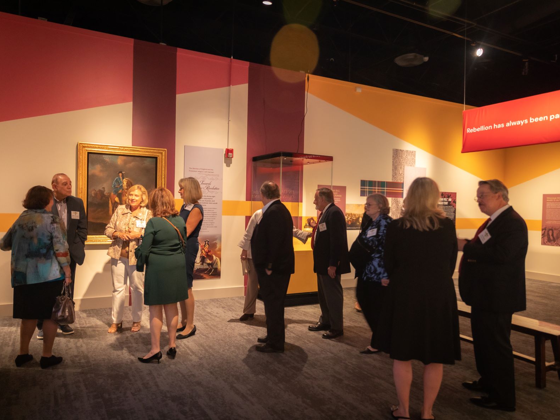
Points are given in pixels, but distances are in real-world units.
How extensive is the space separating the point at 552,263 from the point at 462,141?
322 centimetres

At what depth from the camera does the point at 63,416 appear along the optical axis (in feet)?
8.07

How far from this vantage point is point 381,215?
3.38 m

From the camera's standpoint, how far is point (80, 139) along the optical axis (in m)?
5.06

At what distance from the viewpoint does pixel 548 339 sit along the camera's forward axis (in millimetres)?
3149

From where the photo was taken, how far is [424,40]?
25.5ft

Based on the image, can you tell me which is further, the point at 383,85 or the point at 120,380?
the point at 383,85

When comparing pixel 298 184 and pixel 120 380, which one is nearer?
pixel 120 380

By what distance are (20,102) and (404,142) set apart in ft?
21.1

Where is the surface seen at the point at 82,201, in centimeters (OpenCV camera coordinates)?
(-239, -11, 481)

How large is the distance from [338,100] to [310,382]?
207 inches

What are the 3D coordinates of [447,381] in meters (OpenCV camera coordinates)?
(1.32, 1.35, 3.22)

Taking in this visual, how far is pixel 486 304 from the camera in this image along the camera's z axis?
2712 millimetres

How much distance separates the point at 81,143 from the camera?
5.00m

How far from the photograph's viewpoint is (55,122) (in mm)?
4908

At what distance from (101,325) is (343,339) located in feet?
8.66

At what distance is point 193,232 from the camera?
404cm

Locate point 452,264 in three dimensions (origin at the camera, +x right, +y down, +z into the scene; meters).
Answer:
(1.05, 0.33, 2.49)

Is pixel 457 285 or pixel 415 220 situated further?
pixel 457 285

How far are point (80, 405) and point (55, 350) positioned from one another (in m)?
1.20

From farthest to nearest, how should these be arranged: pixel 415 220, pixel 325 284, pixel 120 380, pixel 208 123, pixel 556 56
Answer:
pixel 556 56 > pixel 208 123 > pixel 325 284 > pixel 120 380 > pixel 415 220

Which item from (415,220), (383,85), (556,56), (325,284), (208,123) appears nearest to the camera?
(415,220)

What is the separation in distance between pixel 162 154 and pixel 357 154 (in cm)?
360
